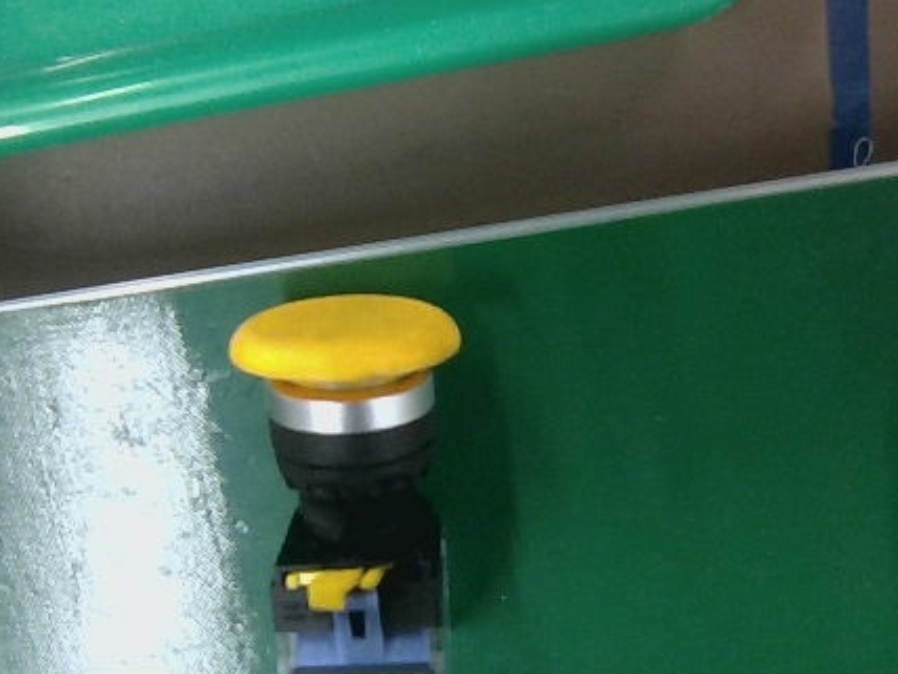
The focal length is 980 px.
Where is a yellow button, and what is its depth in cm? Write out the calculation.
Position in the image: (349, 341)
Endpoints: (229, 352), (457, 333)
Apparent size = √((457 − 229)² + (352 − 333)²) = 229 px
Actual size ≈ 4.0 cm
Distance = focal length × actual size ÷ apparent size = 980 × 4.0 ÷ 229 = 17.1 cm
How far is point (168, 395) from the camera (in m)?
0.190
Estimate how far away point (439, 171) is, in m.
0.245
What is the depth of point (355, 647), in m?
0.171
